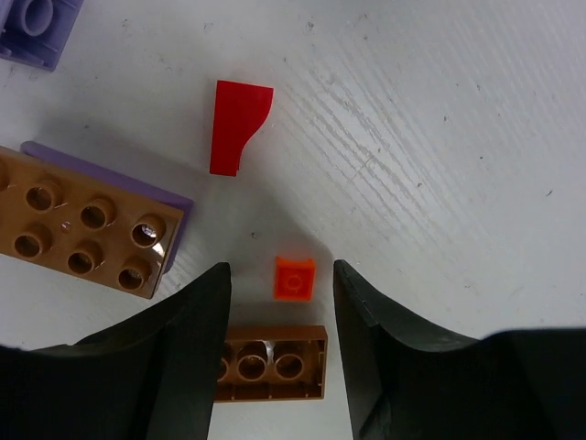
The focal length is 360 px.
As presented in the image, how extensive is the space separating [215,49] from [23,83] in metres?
0.07

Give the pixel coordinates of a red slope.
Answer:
(237,125)

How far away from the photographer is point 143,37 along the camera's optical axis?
12.8cm

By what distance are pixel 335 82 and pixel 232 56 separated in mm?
40

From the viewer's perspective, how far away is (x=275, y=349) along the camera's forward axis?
0.514 ft

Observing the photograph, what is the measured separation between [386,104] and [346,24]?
0.108ft

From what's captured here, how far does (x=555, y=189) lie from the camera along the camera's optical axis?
157 millimetres

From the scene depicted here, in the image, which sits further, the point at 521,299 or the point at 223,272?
the point at 521,299

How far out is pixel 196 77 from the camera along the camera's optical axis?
13.3cm

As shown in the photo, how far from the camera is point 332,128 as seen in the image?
14.2 centimetres

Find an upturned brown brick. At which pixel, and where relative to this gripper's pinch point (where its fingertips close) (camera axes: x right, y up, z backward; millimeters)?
(271, 363), offset (-5, -42, -7)

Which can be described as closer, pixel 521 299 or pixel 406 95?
pixel 406 95

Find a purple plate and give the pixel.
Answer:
(112, 177)

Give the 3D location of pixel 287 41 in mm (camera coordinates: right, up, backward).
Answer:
(-3, 67, -133)

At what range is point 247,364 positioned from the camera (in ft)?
0.52

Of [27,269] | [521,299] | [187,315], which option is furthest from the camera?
[521,299]

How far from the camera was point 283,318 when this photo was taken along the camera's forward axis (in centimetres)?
16.2

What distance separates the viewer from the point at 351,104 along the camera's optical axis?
14.1cm

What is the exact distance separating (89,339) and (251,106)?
0.278 ft

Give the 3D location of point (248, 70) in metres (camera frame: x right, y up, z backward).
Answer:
(-0.017, 0.057, -0.134)
